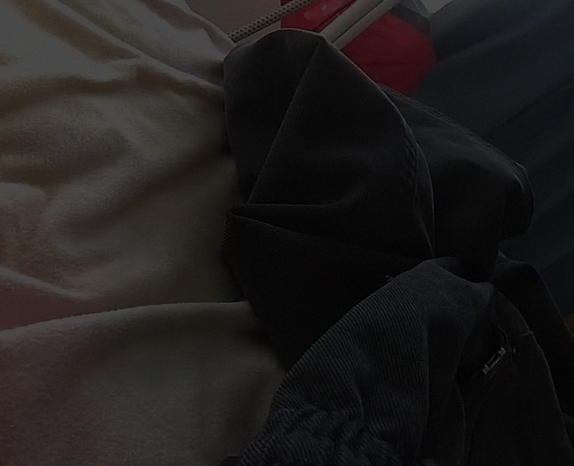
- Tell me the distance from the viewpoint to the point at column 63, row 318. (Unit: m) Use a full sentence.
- The point at column 63, row 318 sits 0.146 meters from the camera.
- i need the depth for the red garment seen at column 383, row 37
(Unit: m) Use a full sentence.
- The red garment seen at column 383, row 37 lies at roughly 1.148 meters from the camera.
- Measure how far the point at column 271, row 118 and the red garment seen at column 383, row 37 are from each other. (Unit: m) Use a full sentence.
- Measured point to point, the point at column 271, row 118 and the red garment seen at column 383, row 37 are 0.973 meters apart.
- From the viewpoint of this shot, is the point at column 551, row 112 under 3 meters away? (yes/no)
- Yes
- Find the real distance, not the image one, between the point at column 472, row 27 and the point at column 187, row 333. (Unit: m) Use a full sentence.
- A string stretched from the point at column 472, row 27 to the point at column 187, row 333 would measure 1.483 meters.
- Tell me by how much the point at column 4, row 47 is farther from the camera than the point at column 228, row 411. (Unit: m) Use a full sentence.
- Relative to the camera, the point at column 4, row 47 is deeper than the point at column 228, row 411 by 0.036 meters.
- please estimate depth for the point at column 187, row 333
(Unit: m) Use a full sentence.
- The point at column 187, row 333 has a depth from the camera of 0.181 meters.
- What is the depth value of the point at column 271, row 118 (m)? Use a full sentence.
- Seen from the camera, the point at column 271, row 118 lies at a depth of 0.284 meters.
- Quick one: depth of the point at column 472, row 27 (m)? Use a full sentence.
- The point at column 472, row 27 is at a depth of 1.396 meters.
